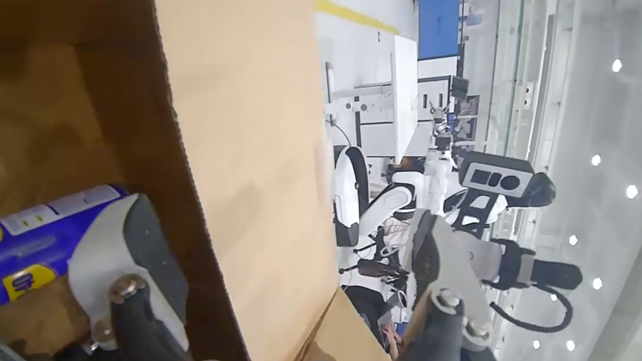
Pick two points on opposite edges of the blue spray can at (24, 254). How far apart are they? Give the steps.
Physical size ≈ 4.2 cm
Edges: (10, 215), (36, 288)
Apparent size = √((36 − 10)² + (288 − 215)²) = 77 px
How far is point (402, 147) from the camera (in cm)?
151.7
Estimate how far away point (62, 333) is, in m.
0.195
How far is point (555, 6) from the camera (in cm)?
406.2
